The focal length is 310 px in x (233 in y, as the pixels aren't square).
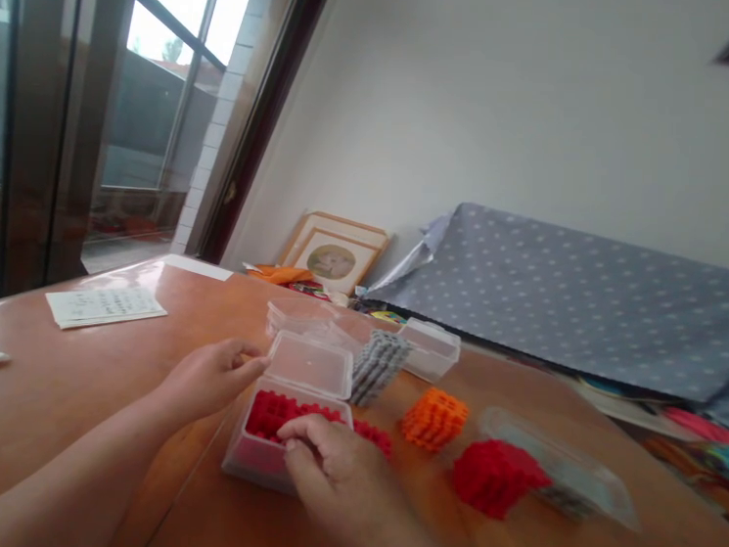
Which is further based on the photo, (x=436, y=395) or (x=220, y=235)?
(x=220, y=235)

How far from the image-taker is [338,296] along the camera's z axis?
1.620 metres

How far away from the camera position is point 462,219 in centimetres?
148.9

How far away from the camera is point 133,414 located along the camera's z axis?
0.747 feet

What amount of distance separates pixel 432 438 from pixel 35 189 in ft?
3.118

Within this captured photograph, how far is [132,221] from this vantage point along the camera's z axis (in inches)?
60.21

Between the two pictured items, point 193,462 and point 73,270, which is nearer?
point 193,462

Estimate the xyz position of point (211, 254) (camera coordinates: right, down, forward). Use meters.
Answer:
(-0.816, -0.135, 1.534)

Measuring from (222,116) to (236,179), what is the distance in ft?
1.234

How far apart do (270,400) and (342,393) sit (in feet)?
0.335

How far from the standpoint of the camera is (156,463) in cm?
28.3

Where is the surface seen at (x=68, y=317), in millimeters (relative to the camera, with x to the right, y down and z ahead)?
(-482, 102, 406)

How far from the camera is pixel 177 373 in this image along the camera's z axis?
0.277m

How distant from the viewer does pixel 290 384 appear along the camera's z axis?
0.390 metres

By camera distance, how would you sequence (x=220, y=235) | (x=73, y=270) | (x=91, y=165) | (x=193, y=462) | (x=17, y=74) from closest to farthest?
(x=193, y=462) → (x=17, y=74) → (x=91, y=165) → (x=73, y=270) → (x=220, y=235)

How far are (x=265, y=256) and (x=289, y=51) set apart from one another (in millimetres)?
1259

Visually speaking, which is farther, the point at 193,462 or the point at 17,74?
the point at 17,74

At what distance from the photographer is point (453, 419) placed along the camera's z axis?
488mm

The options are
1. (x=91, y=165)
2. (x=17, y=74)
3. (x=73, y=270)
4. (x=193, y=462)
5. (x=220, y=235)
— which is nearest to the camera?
(x=193, y=462)

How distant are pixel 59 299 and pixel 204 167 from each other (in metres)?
1.224

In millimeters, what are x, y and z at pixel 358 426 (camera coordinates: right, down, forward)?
(-14, 281, 462)

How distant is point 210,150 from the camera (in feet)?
4.370

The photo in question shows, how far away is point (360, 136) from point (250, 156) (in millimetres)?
522
